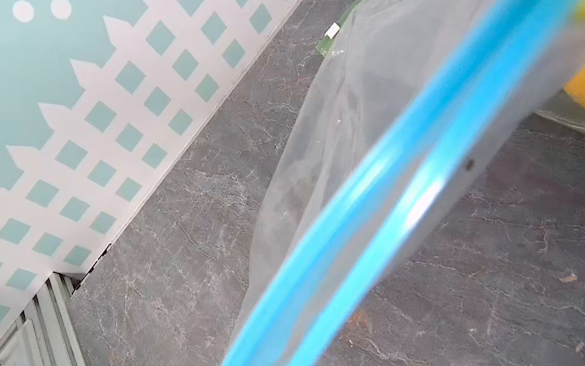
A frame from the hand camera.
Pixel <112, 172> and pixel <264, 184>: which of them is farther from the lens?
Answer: Pixel <112, 172>
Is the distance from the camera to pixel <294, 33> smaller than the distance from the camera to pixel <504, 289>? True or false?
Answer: False
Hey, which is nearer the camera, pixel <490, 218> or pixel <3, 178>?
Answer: Pixel <490, 218>
